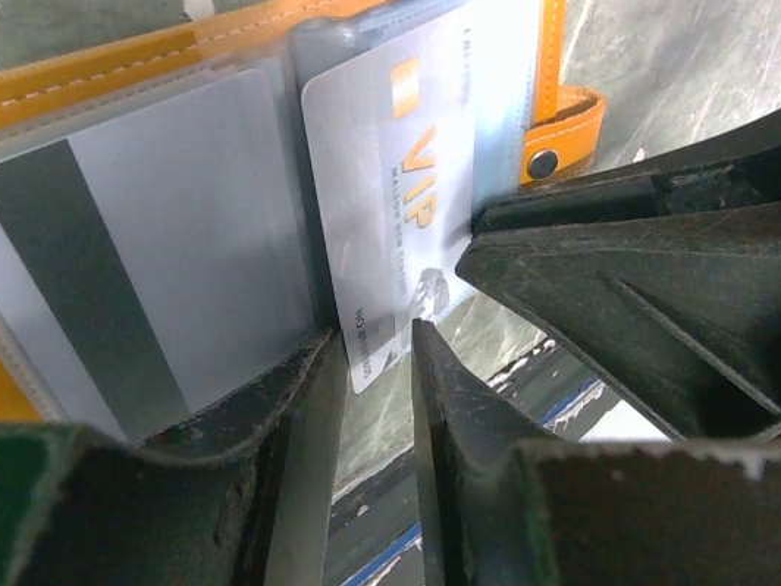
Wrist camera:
Input: If some code reports x(the grey-silver credit card @ 388,115) > x(the dark rectangle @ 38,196) for this photo, which way across the image, left or right, does its x-axis run?
Output: right
Input: In this photo, which way should my eyes move to go from the dark rectangle to the grey-silver credit card @ 388,115, left or right?
Output: right
